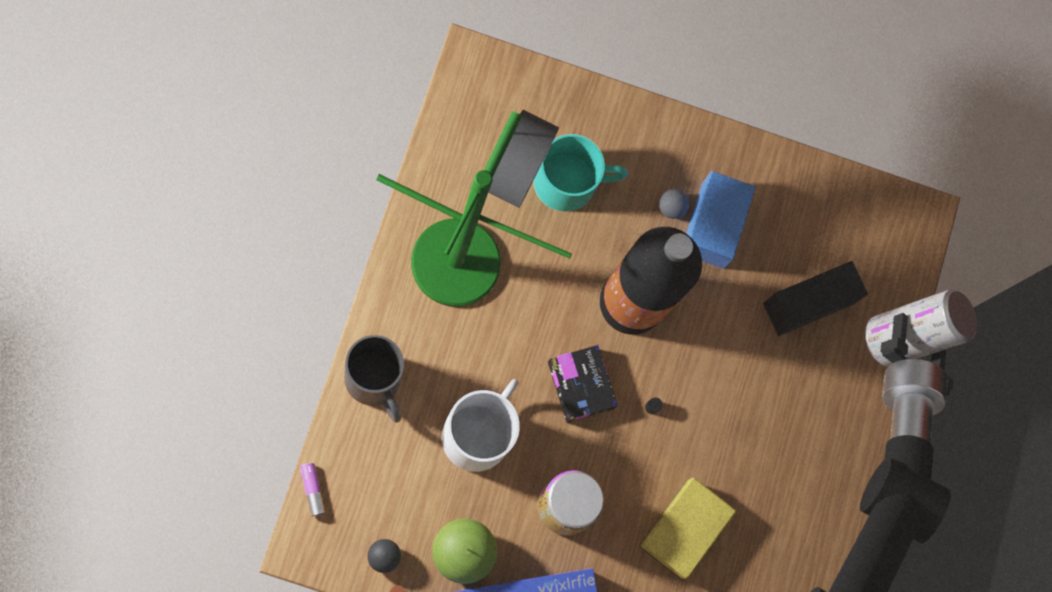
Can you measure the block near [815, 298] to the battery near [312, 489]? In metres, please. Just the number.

0.70

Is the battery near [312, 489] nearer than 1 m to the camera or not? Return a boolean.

false

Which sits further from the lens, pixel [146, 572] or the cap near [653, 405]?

pixel [146, 572]

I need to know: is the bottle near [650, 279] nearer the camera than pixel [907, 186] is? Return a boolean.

true

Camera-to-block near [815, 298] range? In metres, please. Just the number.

2.21

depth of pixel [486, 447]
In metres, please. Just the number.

2.18

